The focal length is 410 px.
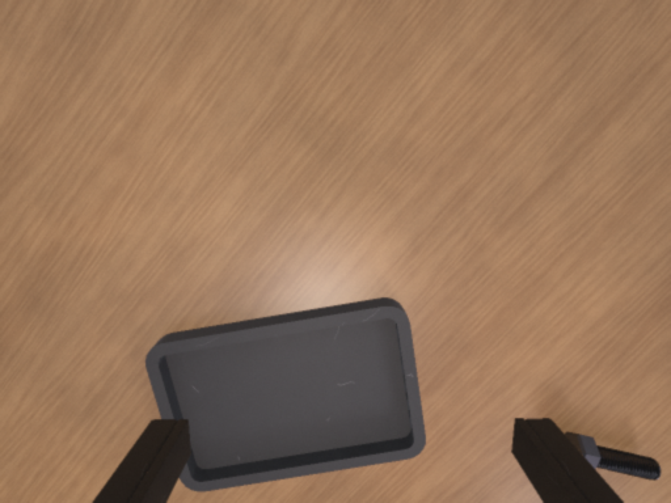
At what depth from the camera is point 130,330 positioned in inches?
7.04

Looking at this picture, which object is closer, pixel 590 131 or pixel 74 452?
pixel 590 131

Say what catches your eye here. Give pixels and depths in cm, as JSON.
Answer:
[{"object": "bolt", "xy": [615, 459], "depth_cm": 18.5}, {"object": "tray", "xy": [292, 393], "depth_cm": 18.4}]

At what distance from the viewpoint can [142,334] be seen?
17.9 cm

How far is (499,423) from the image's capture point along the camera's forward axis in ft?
0.633

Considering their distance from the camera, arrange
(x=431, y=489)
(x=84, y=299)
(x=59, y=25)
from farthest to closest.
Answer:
(x=431, y=489)
(x=84, y=299)
(x=59, y=25)

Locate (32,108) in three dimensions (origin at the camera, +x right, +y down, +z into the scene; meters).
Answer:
(-0.117, -0.055, 0.158)

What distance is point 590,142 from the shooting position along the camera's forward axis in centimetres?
16.5

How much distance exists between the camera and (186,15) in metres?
0.152

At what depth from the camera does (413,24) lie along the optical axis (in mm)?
154

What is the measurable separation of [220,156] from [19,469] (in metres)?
0.178

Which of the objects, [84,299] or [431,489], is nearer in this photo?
[84,299]

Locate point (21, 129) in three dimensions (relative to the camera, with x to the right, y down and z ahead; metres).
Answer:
(-0.122, -0.048, 0.159)

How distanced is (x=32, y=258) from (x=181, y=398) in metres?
0.087

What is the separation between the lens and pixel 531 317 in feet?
0.594

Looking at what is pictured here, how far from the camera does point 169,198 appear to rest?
0.166 metres

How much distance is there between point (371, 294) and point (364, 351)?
26 mm

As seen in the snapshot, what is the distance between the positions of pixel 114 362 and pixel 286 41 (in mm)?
154
